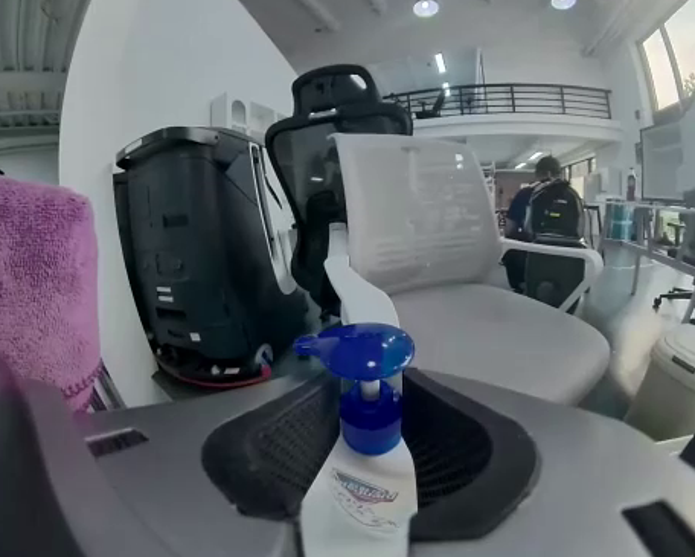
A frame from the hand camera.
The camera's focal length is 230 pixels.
Operator: If I'm looking through this camera, how far away is point (552, 121)?
Robot: approximately 3.10 m
Operator: How far off is point (509, 261) from whoever took this picture?
Robot: approximately 1.27 m
Operator: Estimate the distance that separates point (291, 321) and point (465, 75).
Robot: approximately 6.53 m
